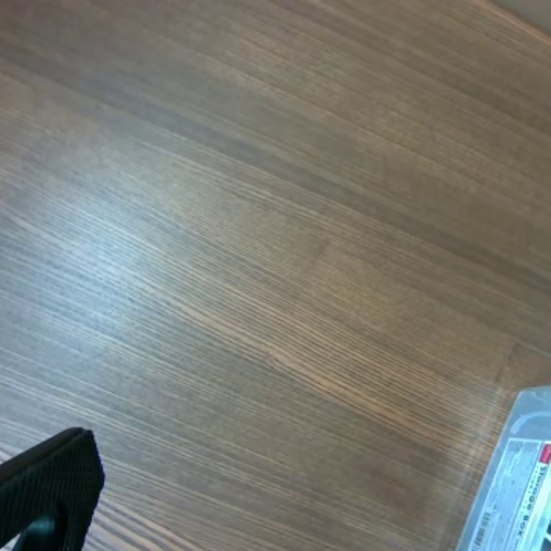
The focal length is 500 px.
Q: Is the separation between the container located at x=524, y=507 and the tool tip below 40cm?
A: Yes.
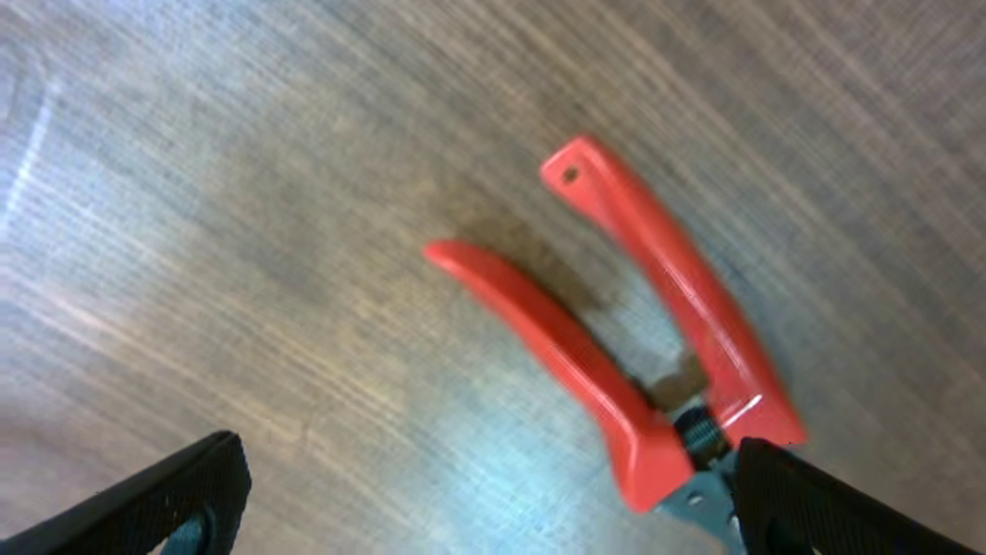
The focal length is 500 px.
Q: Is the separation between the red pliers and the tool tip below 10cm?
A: Yes.
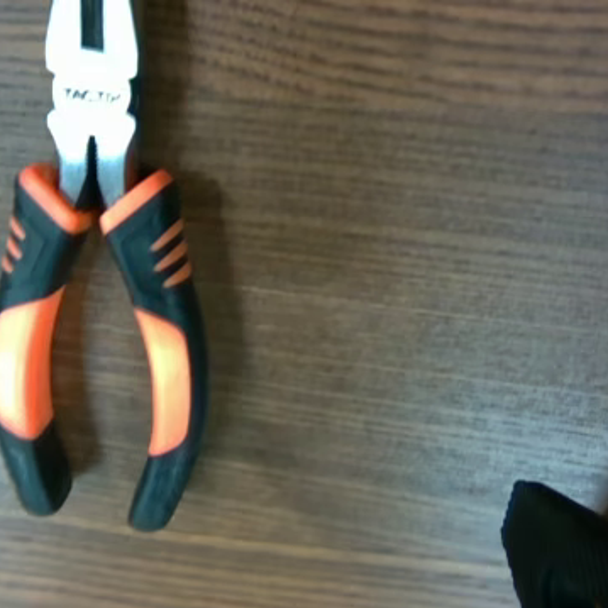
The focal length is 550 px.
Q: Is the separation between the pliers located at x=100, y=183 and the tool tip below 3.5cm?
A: No.
